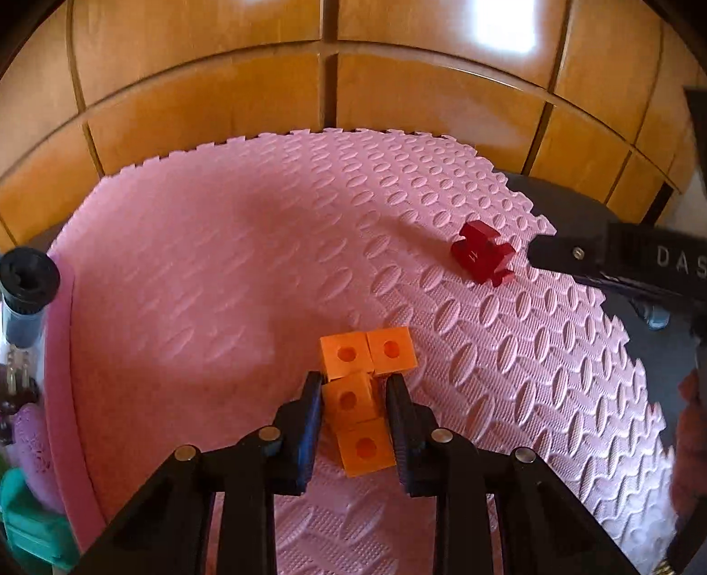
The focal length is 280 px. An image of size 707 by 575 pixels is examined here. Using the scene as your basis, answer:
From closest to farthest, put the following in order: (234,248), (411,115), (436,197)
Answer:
1. (234,248)
2. (436,197)
3. (411,115)

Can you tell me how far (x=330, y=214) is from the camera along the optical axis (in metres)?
0.21

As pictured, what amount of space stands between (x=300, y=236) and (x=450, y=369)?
0.433ft

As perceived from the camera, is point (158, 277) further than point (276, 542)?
Yes

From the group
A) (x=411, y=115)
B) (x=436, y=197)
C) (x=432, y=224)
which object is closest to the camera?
(x=432, y=224)

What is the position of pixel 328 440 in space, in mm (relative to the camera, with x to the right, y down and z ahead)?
(-11, 67, 109)

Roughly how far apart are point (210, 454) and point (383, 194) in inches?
9.00

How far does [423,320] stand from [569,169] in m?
0.60

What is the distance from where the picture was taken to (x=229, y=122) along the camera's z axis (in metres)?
0.32

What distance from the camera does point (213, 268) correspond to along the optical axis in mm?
170

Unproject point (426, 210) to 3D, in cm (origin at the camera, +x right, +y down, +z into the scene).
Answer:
(6.2, -6.7, 22.9)

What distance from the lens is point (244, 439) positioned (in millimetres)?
70

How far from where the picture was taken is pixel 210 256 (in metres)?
0.18

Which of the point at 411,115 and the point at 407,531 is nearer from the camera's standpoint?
the point at 407,531

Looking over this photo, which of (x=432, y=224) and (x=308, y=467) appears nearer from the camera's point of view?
(x=308, y=467)

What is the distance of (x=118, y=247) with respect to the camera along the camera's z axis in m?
0.18

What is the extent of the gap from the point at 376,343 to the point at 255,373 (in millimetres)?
61

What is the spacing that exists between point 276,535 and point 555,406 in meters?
0.16

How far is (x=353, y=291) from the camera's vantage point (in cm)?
16.5

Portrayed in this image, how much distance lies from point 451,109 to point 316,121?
0.681ft

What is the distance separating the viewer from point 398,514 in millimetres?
87

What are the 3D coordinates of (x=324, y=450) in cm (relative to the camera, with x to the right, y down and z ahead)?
(-1.3, 7.0, 10.6)

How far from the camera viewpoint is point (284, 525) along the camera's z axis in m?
0.08
